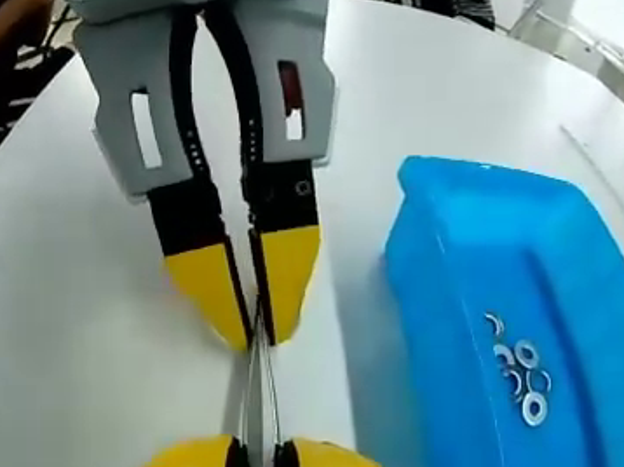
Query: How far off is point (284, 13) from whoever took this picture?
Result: Seen from the camera, point (284, 13) lies at a depth of 10.3 cm.
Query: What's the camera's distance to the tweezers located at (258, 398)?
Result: The distance from the camera to the tweezers located at (258, 398) is 12.5 cm.
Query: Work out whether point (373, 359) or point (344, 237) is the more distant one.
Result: Given point (373, 359) and point (344, 237), the farther one from the lens is point (344, 237).
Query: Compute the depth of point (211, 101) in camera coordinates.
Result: The depth of point (211, 101) is 26.1 cm.
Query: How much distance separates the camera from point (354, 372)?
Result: The depth of point (354, 372) is 13.8 cm.
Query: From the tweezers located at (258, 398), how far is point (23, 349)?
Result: From the tweezers located at (258, 398) to point (23, 349) it is 10.6 cm.
